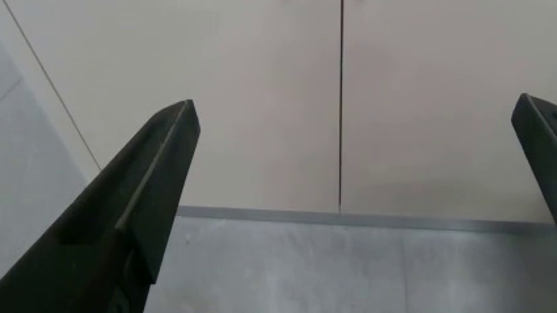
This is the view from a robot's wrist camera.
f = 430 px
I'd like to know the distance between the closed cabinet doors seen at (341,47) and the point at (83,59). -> ~0.309 m
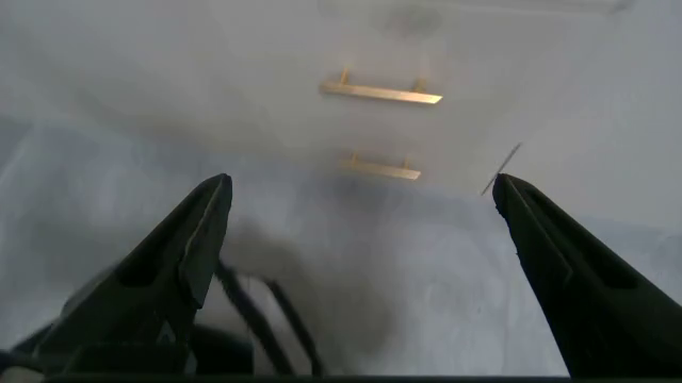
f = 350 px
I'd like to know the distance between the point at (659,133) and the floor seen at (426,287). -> ~0.437 m
